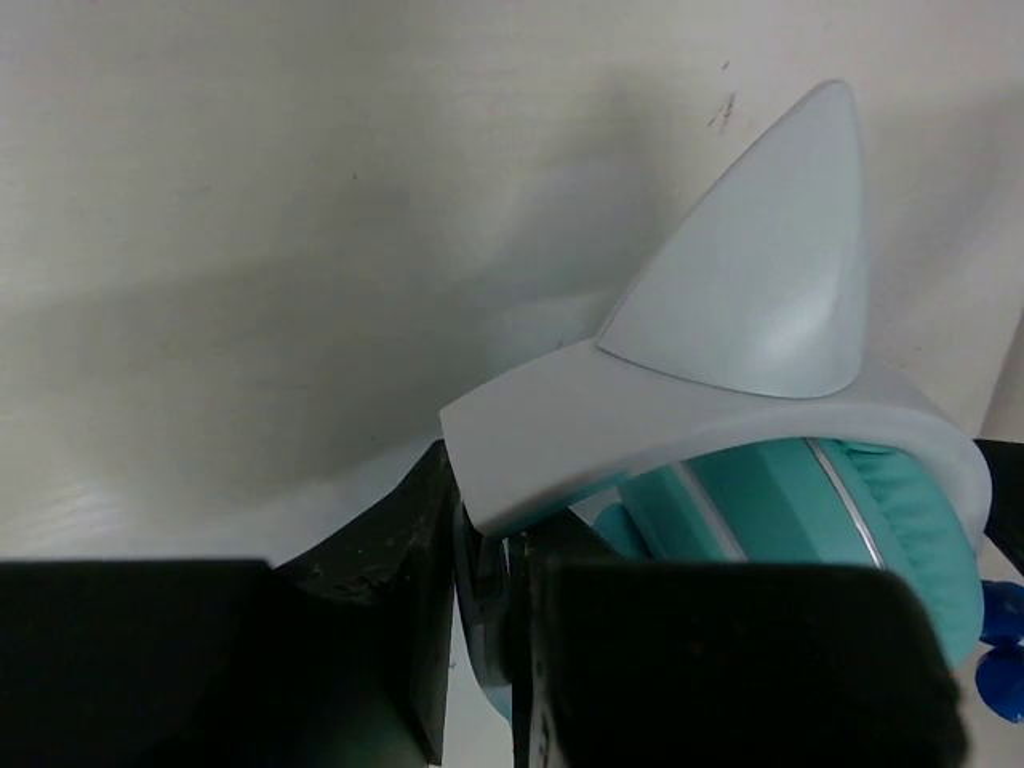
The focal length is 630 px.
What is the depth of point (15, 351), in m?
0.101
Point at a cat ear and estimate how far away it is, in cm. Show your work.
Position in the image: (752, 300)
Edges: (703, 200), (864, 333)
Span in pixels = sqrt((864 - 703)^2 + (333 - 200)^2) = 209 px
Real span: about 3.2 cm
Depth = focal length * real span / span in pixels = 630 * 3.2 / 209 = 9.6 cm
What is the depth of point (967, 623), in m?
0.108
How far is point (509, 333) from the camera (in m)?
0.156
